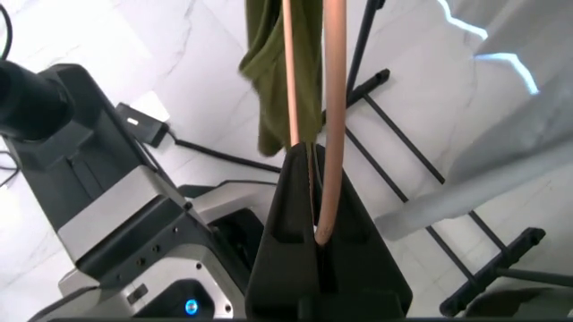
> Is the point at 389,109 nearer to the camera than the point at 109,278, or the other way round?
The point at 109,278
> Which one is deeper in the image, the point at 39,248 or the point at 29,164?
The point at 39,248
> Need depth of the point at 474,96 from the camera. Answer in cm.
About 106.4 cm
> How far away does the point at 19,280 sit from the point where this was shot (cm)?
About 95.3 cm
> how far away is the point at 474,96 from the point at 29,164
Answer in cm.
About 127.9 cm
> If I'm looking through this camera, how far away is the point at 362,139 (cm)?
About 104.0 cm
